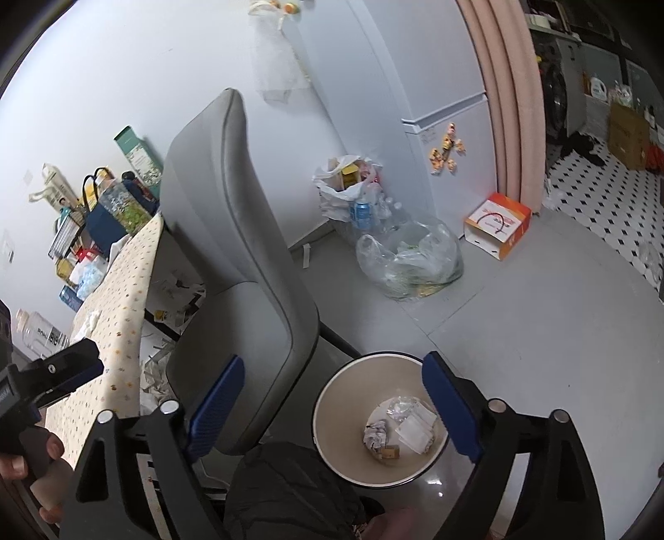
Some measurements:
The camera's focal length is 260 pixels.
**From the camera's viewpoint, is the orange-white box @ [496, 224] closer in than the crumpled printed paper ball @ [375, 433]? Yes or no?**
no

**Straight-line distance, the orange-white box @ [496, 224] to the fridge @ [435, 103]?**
52.9 cm

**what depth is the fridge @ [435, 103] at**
58.2 cm

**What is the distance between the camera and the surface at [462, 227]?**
95.9 cm

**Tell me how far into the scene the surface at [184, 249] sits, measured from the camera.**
65.4 cm

